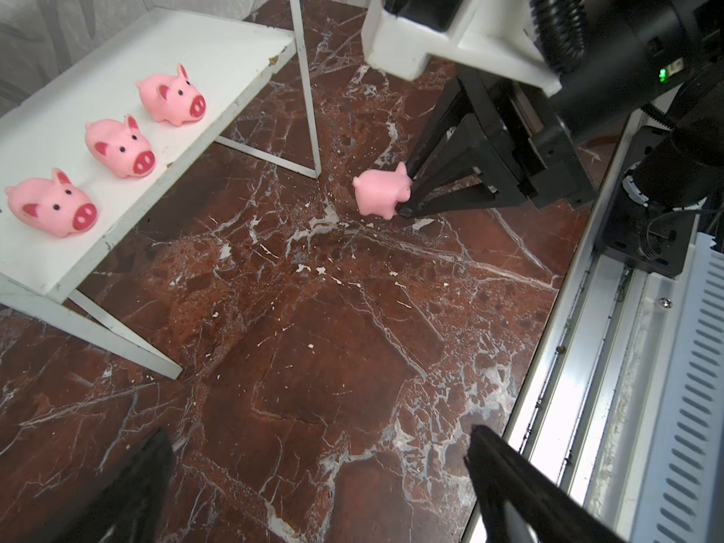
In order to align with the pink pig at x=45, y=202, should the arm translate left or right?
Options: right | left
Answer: left
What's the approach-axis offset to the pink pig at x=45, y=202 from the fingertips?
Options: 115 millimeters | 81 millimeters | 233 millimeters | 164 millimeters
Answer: 115 millimeters
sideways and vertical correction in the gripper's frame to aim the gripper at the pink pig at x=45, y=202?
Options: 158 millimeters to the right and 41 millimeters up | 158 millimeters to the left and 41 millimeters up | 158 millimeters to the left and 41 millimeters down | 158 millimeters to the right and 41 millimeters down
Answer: 158 millimeters to the left and 41 millimeters up
